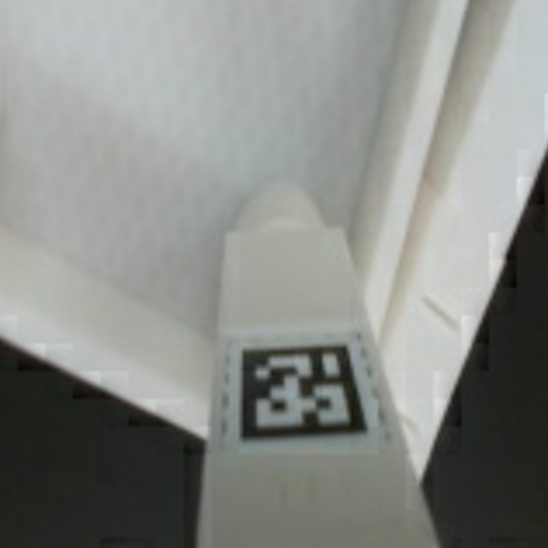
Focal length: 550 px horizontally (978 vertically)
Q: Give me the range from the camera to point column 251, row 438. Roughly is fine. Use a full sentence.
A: Measured from the camera, point column 251, row 438 is 8 cm away.
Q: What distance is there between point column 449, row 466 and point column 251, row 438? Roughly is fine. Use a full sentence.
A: Measured in 3D, the distance from point column 449, row 466 to point column 251, row 438 is 13 cm.
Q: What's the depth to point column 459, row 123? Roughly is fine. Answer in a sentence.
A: The distance between the camera and point column 459, row 123 comes out to 14 cm.
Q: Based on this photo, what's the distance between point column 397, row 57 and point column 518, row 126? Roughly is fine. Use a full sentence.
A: The direct distance between point column 397, row 57 and point column 518, row 126 works out to 4 cm.
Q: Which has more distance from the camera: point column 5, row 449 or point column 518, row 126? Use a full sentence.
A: In this photo, of point column 518, row 126 and point column 5, row 449, the more distant one is point column 5, row 449.
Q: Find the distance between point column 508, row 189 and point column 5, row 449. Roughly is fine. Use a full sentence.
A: Point column 5, row 449 lies at a distance from point column 508, row 189 of about 16 cm.
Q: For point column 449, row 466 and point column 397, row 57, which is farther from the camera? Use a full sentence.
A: Of point column 449, row 466 and point column 397, row 57, the more distant from the viewpoint is point column 449, row 466.
